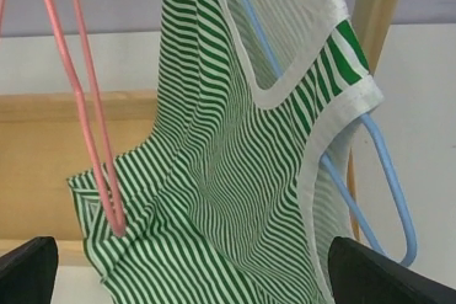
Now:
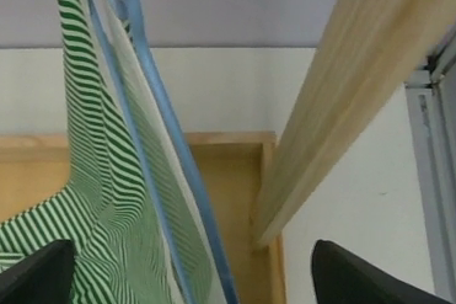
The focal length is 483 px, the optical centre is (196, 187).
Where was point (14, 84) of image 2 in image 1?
[108, 60]
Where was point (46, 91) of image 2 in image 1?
[135, 65]
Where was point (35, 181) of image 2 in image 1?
[123, 135]
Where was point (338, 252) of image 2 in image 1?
on the gripper
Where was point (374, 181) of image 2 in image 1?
[444, 137]
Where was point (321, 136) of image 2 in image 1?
out of view
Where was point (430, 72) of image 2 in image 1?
out of view
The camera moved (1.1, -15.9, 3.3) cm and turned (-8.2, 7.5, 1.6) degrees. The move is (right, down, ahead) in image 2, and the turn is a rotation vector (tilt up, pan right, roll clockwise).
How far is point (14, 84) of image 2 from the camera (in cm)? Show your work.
In image 1: (108, 60)
Lens distortion: small
Without the rotation = (108, 60) rotated by (8.2, -7.5, -1.6) degrees = (29, -20)
Parallax in y = -20 - 84 = -104 px
Pixels from centre = -20 - 187 = -207 px
Depth = (focal length * move down - pixels from centre * move ahead) / parallax = (483 * (-15.9) - (-207) * 3.3) / (-104) = (-7679.7 - (-683.1)) / (-104) = -6996.6 / (-104) = 67.3 cm
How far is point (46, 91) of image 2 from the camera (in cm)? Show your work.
In image 1: (135, 65)
Lens distortion: small
Without the rotation = (135, 65) rotated by (8.2, -7.5, -1.6) degrees = (60, -14)
Parallax in y = -14 - 91 = -105 px
Pixels from centre = -14 - 187 = -201 px
Depth = (focal length * move down - pixels from centre * move ahead) / parallax = (483 * (-15.9) - (-201) * 3.3) / (-105) = (-7679.7 - (-663.3)) / (-105) = -7016.4 / (-105) = 66.8 cm
